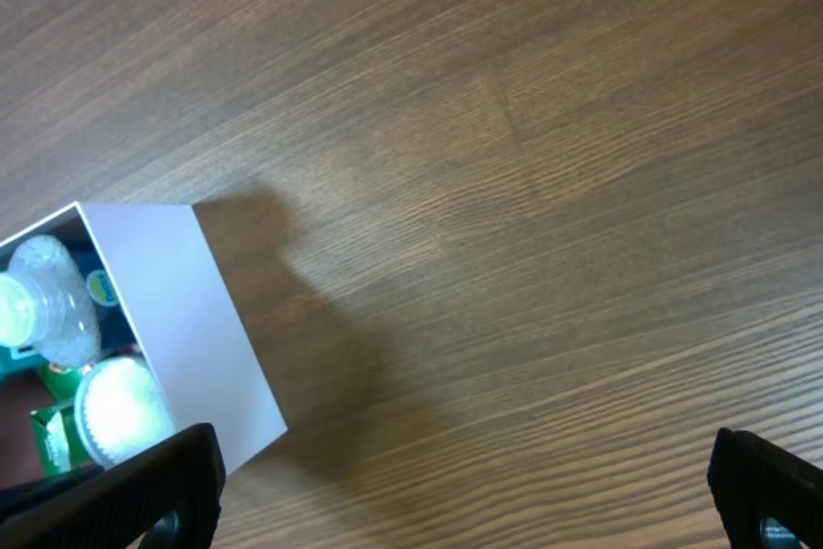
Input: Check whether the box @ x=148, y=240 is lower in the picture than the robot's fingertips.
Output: no
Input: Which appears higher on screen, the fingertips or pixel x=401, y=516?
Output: the fingertips
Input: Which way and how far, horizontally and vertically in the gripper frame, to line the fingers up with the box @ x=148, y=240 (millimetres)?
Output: left 223 mm / down 56 mm
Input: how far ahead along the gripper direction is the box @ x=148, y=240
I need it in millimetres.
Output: approximately 242 mm
